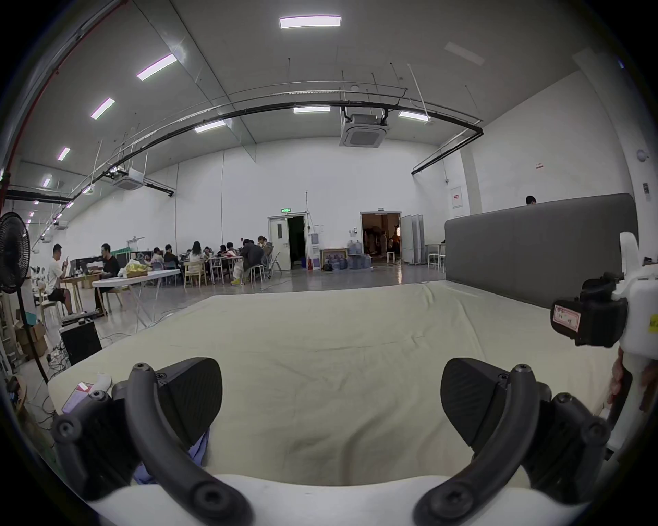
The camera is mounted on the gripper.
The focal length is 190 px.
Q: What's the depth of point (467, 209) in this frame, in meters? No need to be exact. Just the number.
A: 6.35
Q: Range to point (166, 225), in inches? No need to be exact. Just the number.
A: 263
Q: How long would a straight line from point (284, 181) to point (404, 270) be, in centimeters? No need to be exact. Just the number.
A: 546
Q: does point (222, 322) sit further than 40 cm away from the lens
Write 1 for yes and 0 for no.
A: 1
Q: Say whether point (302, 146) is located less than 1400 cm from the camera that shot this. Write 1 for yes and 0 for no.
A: 1
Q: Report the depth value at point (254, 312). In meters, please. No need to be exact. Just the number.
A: 1.02
